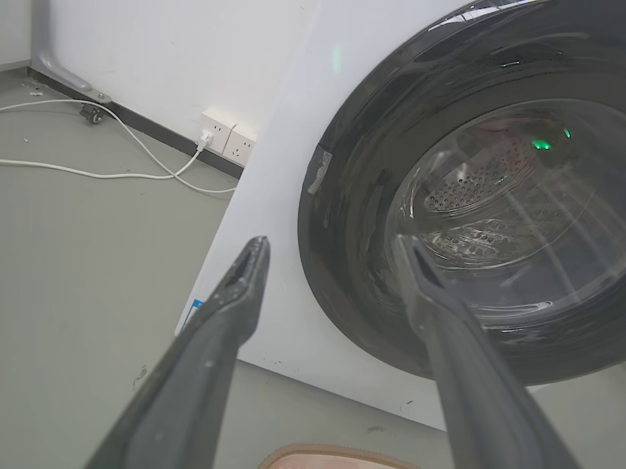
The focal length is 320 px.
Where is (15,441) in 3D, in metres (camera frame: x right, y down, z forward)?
(-0.391, 0.273, 0.431)

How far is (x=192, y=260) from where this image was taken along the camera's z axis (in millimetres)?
780

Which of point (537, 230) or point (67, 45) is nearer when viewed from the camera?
point (537, 230)

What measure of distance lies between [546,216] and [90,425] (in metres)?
0.70

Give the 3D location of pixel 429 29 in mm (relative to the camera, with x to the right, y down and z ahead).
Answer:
(90, -159, 232)

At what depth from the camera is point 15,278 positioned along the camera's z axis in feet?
1.93

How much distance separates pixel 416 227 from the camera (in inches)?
16.43

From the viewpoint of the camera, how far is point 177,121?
3.381 feet

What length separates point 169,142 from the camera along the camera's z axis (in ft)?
3.54

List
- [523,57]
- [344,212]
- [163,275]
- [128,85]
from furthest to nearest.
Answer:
[128,85] > [163,275] > [344,212] > [523,57]

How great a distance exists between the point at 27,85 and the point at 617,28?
1.38 m

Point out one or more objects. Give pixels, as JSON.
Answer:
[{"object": "laundry basket", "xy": [329, 456]}]

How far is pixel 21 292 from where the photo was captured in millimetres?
575

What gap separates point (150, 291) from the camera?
68.0 centimetres

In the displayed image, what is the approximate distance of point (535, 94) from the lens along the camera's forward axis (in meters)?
0.26

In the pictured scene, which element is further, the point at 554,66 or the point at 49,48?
the point at 49,48

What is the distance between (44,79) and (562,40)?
1322 millimetres

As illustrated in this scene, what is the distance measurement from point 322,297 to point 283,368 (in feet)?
0.88
